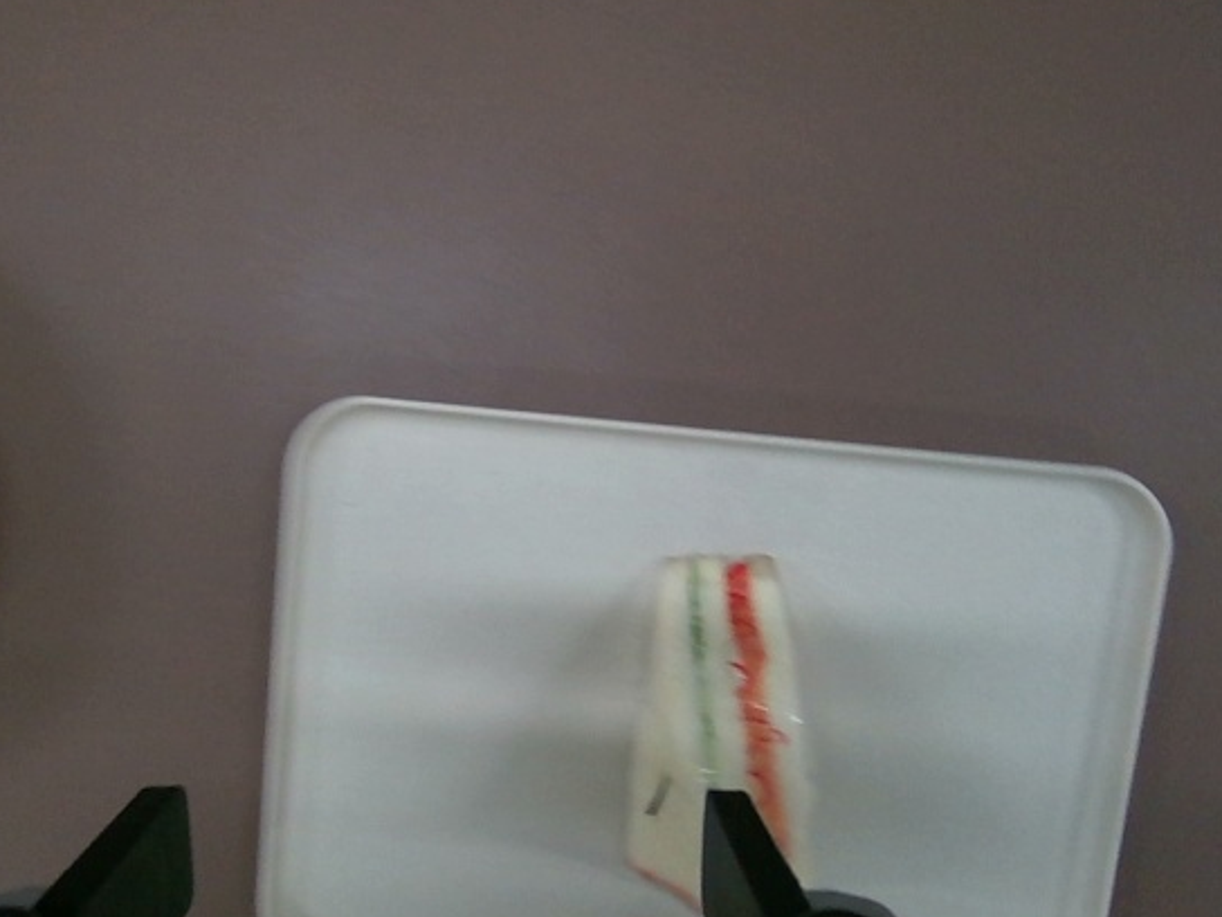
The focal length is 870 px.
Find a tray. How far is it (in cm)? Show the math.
Pixel: (443, 578)
Endpoints: (270, 683), (1133, 766)
Span in the image = √((1133 − 270)² + (766 − 683)²) = 867 px
Real span ≈ 38.7 cm
Depth = focal length × real span / span in the image = 870 × 38.7 / 867 = 38.8 cm
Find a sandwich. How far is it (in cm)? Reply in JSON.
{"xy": [728, 691], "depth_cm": 36.6}
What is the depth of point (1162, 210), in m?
0.363
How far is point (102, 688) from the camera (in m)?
0.401
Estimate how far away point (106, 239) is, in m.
0.382
